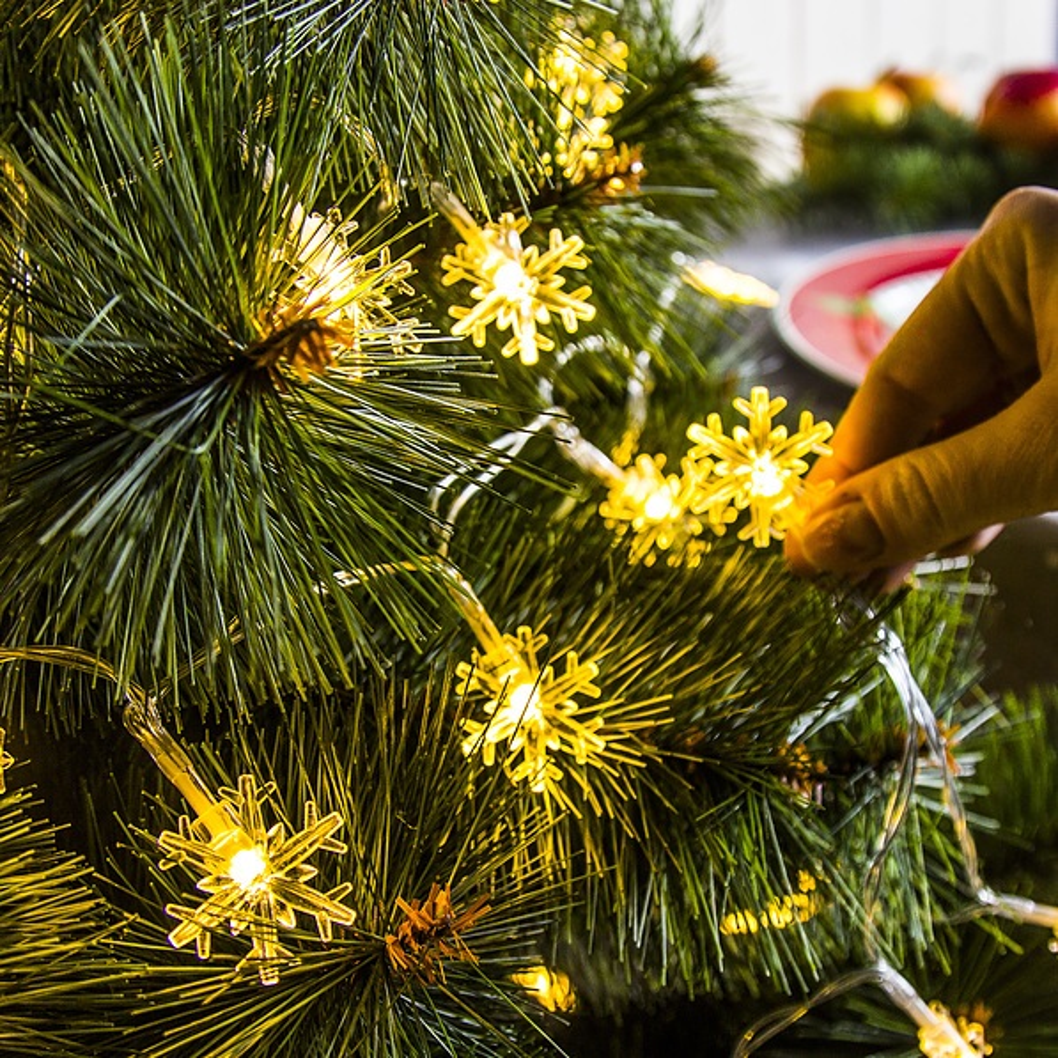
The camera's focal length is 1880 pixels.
direct distance the glowing snowflake ornament at (x=254, y=878)–the spot at (x=284, y=543): 0.074m
farthest of the spot at (x=178, y=484) and the spot at (x=954, y=376): the spot at (x=954, y=376)
dist the spot at (x=272, y=626) to the spot at (x=954, y=376): 0.181m
the spot at (x=272, y=626) depth value: 0.386m
measured depth of the glowing snowflake ornament at (x=254, y=878): 0.405m
camera range to the spot at (x=284, y=543): 0.389m
